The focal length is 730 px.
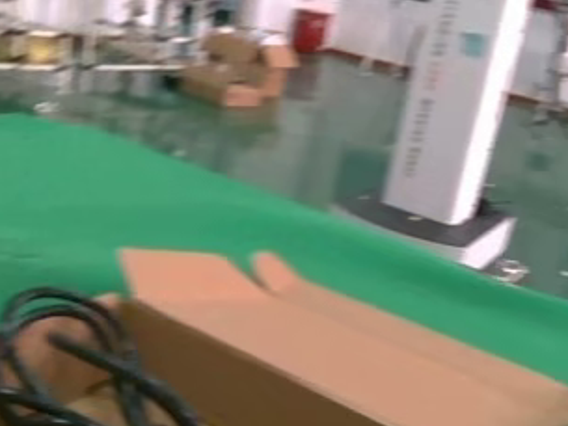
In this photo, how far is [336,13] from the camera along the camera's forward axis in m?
6.906

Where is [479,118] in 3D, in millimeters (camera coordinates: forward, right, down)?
(2376, 647, -313)

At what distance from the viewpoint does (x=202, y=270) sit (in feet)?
1.794

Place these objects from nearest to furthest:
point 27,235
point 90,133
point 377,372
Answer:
point 377,372 < point 27,235 < point 90,133

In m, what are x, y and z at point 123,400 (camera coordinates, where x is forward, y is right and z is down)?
(0.362, -0.078, 0.092)

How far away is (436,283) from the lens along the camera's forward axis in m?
0.672

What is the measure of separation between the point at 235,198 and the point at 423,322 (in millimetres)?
300

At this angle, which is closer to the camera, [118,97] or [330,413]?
[330,413]

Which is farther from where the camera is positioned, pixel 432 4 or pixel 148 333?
pixel 432 4

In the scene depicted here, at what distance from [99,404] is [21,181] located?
1.301 feet

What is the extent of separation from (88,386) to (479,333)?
0.320 metres

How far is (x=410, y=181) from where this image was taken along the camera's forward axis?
2.524m

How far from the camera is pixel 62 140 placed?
91.3cm

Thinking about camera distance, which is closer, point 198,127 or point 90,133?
point 90,133

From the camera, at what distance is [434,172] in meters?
2.477

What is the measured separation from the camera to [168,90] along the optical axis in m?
5.183

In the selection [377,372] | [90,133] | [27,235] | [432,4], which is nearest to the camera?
[377,372]

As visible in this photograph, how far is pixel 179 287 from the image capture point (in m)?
0.498

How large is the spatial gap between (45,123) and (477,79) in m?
1.688

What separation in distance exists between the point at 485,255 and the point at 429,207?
0.927ft

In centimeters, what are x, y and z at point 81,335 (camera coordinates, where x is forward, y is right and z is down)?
(41.2, -11.1, 6.8)

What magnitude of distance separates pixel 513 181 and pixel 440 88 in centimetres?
204.8

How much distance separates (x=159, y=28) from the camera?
551.2cm
